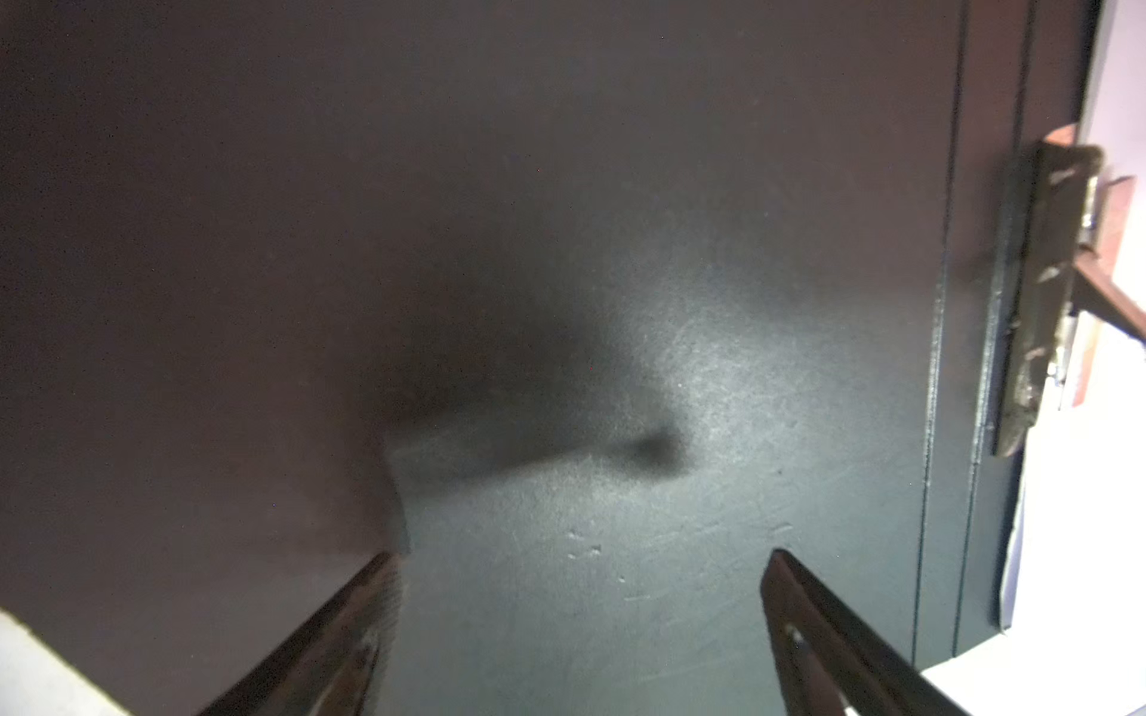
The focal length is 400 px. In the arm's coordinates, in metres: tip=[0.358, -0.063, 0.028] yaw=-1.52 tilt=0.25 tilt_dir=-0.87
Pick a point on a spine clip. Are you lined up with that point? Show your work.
Spine clip: pixel (1042, 297)
Spot straight below the gripper: (560, 531)
Gap right in the image ≈ 0.141 m
Gap up in the image ≈ 0.056 m
Image right, in the arm's axes = (cos(yaw), sin(yaw)) = (cos(-1.52), sin(-1.52)) = (0.051, -0.999)
Image up, in the arm's axes = (-sin(yaw), cos(yaw)) = (0.999, 0.051)
Move = gap right × image right + gap up × image up = 0.141 × (0.051, -0.999) + 0.056 × (0.999, 0.051) = (0.063, -0.138) m
Goal = tip + move = (0.358, -0.063) + (0.063, -0.138) = (0.421, -0.201) m
Length of the move = √(0.063² + (-0.138)²) = 0.152 m
Lined up (within 0.02 m)? 0.152 ≥ 0.02, so no
